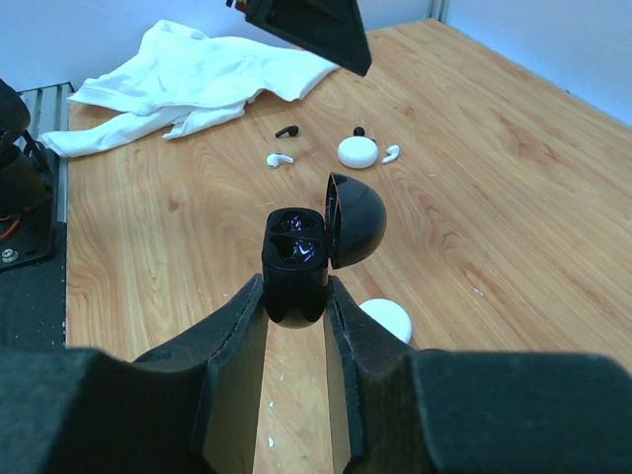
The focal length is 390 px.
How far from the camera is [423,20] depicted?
30.93 inches

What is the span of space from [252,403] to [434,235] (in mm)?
325

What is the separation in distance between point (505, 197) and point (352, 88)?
299 mm

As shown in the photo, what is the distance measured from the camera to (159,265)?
1.244ft

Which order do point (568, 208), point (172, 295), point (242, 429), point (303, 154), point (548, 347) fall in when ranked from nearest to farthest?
point (242, 429) < point (548, 347) < point (172, 295) < point (568, 208) < point (303, 154)

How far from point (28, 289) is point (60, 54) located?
0.443 meters

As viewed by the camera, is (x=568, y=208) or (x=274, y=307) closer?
(x=274, y=307)

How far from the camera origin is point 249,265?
0.376 m

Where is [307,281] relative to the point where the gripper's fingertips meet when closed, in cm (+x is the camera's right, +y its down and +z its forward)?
(0.5, -0.5, -3.4)

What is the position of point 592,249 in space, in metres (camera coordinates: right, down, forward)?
(0.276, 0.015, 0.376)

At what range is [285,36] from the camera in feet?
0.725

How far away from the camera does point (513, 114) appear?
1.777 feet

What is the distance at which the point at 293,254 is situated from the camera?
121mm

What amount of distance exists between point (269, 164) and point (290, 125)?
0.298ft

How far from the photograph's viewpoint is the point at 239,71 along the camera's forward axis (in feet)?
1.924

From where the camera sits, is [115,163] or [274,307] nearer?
[274,307]

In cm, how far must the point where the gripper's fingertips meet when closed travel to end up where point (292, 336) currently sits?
18.7

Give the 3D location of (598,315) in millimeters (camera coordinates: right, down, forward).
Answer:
(247, 70, 328)

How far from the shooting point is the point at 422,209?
1.377ft

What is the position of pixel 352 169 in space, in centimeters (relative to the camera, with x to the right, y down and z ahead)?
(4.7, -7.9, 46.9)

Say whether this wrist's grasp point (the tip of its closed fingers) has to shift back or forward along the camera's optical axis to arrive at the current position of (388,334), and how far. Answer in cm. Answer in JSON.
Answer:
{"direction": "back", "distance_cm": 5.8}

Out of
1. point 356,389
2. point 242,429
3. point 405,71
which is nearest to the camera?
point 356,389

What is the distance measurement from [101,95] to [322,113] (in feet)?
1.054

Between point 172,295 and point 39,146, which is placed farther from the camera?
point 39,146

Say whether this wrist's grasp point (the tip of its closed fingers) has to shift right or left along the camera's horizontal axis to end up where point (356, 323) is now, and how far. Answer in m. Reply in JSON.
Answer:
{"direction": "right", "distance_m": 0.017}

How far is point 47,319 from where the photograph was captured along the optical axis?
0.341 metres

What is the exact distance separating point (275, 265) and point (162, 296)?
0.275 meters
